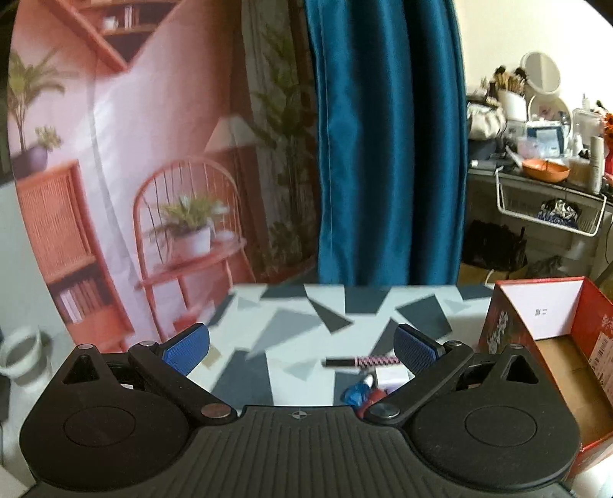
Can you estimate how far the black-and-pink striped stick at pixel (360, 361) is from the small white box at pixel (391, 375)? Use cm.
The segment joining the small white box at pixel (391, 375) and the black-and-pink striped stick at pixel (360, 361) has a length of 6.1cm.

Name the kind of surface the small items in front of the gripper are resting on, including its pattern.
A flat surface with a grey-and-white geometric pattern

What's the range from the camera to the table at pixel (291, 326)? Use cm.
The z-distance from the camera to the table at pixel (291, 326) is 55.8cm.

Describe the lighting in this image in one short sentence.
The scene is brightly lit, with the pale areas of the patterned surface looking very bright.

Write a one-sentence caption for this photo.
A black robotic gripper reaches toward a few small items on a patterned surface, with a blue curtain and an open red box nearby.

